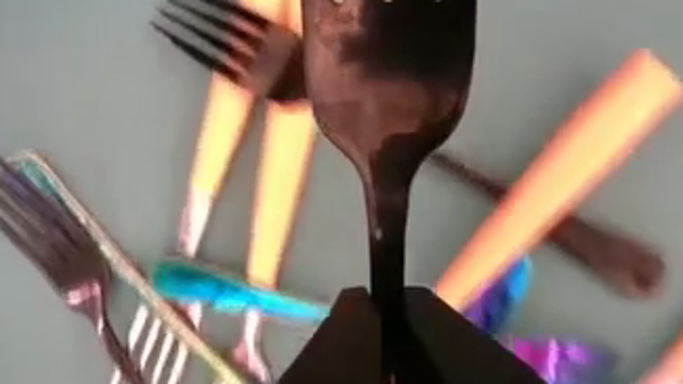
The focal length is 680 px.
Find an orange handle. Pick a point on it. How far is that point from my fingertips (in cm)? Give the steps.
Where the fingertips would meet: pixel (382, 316), depth ≈ 11.0 cm
Orange handle: pixel (642, 93), depth ≈ 22.3 cm
Forward = object depth - fingertip depth = 22.3 - 11.0 = 11.3 cm
Right of the fingertips ≈ 9.6 cm
Down from the fingertips ≈ -5.3 cm
Distance = √(forward² + right² + down²) = √(11.3² + 9.6² + (-5.3)²) = 15.7 cm
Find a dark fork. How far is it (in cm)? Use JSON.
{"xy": [244, 47], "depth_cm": 23.8}
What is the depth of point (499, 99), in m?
0.243
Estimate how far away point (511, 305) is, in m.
0.244
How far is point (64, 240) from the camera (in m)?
0.257
